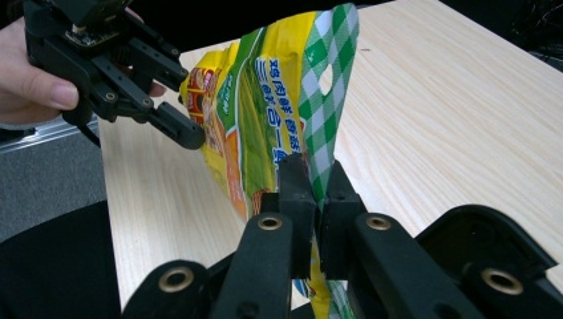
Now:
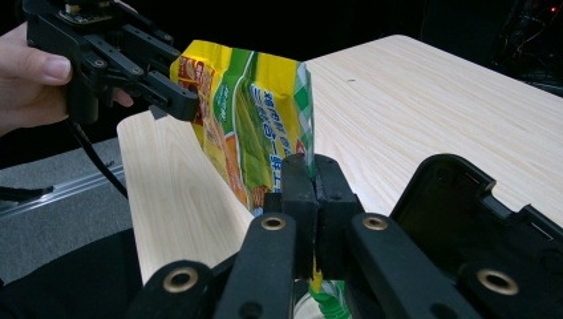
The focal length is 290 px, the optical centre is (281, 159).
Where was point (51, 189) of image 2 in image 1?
[33, 131]
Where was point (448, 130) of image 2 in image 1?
[468, 124]
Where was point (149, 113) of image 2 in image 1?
hidden
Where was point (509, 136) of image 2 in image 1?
[535, 136]
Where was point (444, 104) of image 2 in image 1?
[467, 90]
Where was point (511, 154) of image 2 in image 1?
[535, 160]
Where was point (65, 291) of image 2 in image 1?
[37, 269]
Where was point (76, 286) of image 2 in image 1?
[49, 264]
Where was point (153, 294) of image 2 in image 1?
on the gripper
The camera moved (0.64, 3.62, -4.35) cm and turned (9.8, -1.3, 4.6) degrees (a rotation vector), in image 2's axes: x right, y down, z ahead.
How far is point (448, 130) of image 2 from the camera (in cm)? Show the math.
In image 1: (468, 124)
Lens distortion: small
Corrected for the turn = (468, 124) rotated by (-9.8, 1.3, -4.6) degrees = (474, 158)
Disparity in y = 158 - 130 = 28 px
Pixels from centre = 158 - 159 = -1 px
Depth = (focal length * move down - pixels from centre * move ahead) / disparity = (290 * 3.62 - (-1) * (-4.35)) / 28 = (1049.8 - 4.35) / 28 = 1045.45 / 28 = 37.3 cm
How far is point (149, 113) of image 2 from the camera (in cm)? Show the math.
In image 1: hidden, so can't triangulate
Depth ~ 46.5 cm
